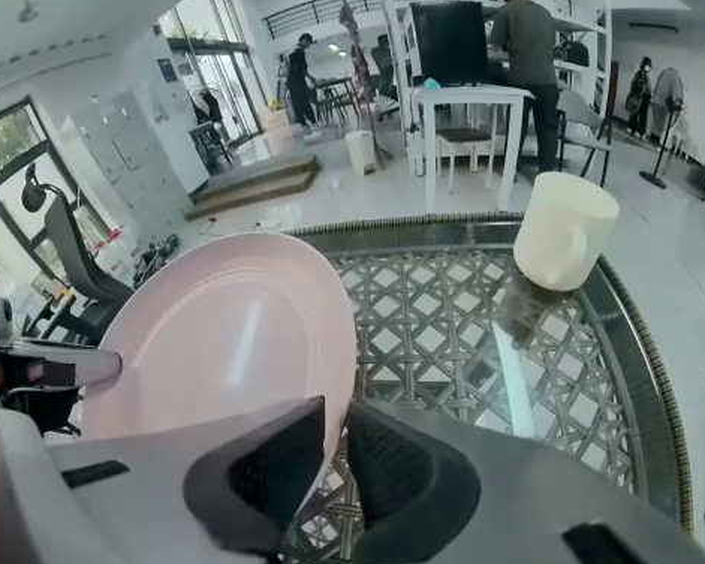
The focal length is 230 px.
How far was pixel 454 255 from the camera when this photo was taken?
26.2 cm

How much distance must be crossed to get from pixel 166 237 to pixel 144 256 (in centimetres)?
51.2

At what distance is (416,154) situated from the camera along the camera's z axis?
1.806m

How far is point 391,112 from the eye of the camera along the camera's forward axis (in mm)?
2842

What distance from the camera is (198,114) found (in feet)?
9.216

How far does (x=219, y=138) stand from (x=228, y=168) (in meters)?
0.852

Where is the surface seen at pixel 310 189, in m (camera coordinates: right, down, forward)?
(-0.415, -0.938, 2.162)

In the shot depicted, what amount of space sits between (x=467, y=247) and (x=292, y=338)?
0.234 metres

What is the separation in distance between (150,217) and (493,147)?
3.360m

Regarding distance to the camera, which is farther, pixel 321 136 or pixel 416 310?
pixel 321 136

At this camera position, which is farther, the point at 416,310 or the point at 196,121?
the point at 196,121

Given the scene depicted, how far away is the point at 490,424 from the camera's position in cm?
14.0

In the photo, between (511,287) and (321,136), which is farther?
(321,136)

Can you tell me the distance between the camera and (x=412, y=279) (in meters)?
0.252

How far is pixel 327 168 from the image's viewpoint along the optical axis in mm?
2479

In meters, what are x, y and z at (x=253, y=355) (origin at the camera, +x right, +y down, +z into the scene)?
(-0.070, 0.052, 0.148)

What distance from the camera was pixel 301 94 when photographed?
2975 millimetres
